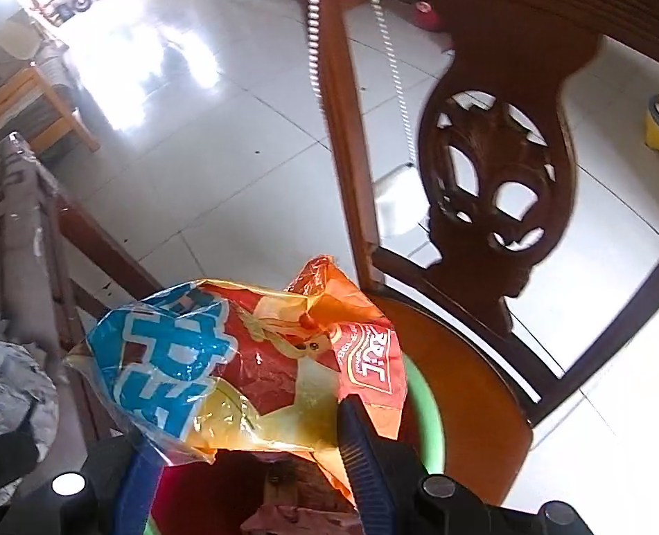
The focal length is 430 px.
Query: The bin @ (x=426, y=409) and the chair seat @ (x=468, y=388): how much farther off is the second one? Report lengths in mm. Answer in a sentence.
Result: I'd say 263 mm.
Query: Measure the straight-line distance from pixel (x=468, y=448) to the bin @ (x=426, y=409). Report lengths in mm. Tell me briefly.
Result: 278 mm or so.
Query: Checking: how far is the snack bag @ (x=246, y=374) from my camera right now? Report lengths in mm. Tell me briefly.
Result: Approximately 105 mm.
Query: Please verify whether the lens is less than 3200 mm from pixel (x=263, y=44). Write 1 for yes and 0 for no.
Result: 1
Query: Determine whether pixel (x=531, y=74) is positioned at a distance of less than 700 mm from the camera. Write 1 for yes and 0 for no.
Result: 1
Query: Could you tell me how far apart the snack bag @ (x=246, y=374) and the chair seat @ (x=468, y=388) really are? Report lengths in mm. Tell me briefly.
Result: Estimated: 506 mm.
Query: How much distance separates the camera from pixel (x=66, y=77)? Report lengths in mm. Tell me briefly.
Result: About 2110 mm.
Query: Tell me how far into the scene pixel (x=396, y=64) sits, measured from the camera. Report lengths in mm. Answer in a sentence.
Result: Pixel (x=396, y=64) sits about 1690 mm away.
